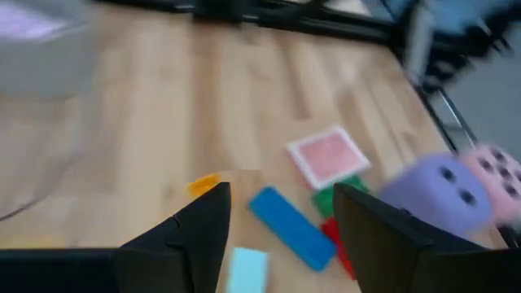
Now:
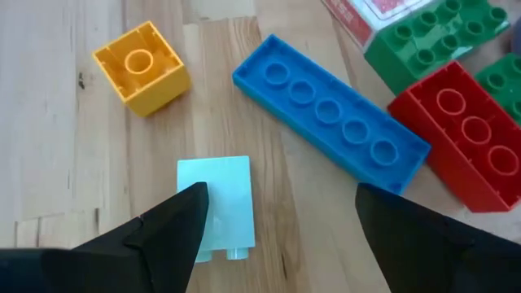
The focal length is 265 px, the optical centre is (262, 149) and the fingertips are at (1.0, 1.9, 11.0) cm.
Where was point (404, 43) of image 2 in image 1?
[326, 198]
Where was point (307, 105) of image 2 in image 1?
[284, 223]
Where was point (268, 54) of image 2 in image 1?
[267, 194]
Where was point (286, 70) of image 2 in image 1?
[275, 203]
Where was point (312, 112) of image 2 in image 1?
[287, 227]
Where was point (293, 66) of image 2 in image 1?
[279, 202]
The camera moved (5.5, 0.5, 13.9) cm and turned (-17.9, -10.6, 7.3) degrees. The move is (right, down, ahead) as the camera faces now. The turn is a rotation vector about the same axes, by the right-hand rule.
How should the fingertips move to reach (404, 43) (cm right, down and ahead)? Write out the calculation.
Match in image 1: (326, 198)
Lens distortion: small
With the camera's turn undone = (326, 198) rotated by (17.9, 10.6, -7.3) degrees = (382, 103)
Disparity in y = 103 - 43 = 60 px
Pixels from centre = 103 - 149 = -46 px
Depth = (focal length × move down - pixels from centre × move ahead) / disparity = (265 × 0.5 - (-46) × 13.9) / 60 = (132.5 - (-639.4)) / 60 = 771.9 / 60 = 12.9 cm
Right of the camera ≈ 7.1 cm
Down from the camera ≈ -5.2 cm
From the fingertips = (right, down, depth) - fingertips = (7.1, -5.2, 12.9) - (1.0, 1.9, 11.0) = (6.1, -7.1, 1.9) cm
Would the fingertips close on that exact spot? no
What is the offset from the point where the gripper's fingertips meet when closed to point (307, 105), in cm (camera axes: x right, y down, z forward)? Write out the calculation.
Match in image 1: (284, 223)
Lens distortion: small, but there's too little parallax to triangulate reliably
Estimated depth ≈ 12.9 cm
Right of the camera = (x - centre x) × depth / focal length = (307 - 262) × 12.9 / 265 = 2.2 cm
Down from the camera = (y - centre y) × depth / focal length = (105 - 149) × 12.9 / 265 = -2.1 cm
From the fingertips = (right, down, depth) - fingertips = (2.2, -2.1, 12.9) - (1.0, 1.9, 11.0) = (1.2, -4.0, 1.9) cm
Would the fingertips close on that exact spot? no
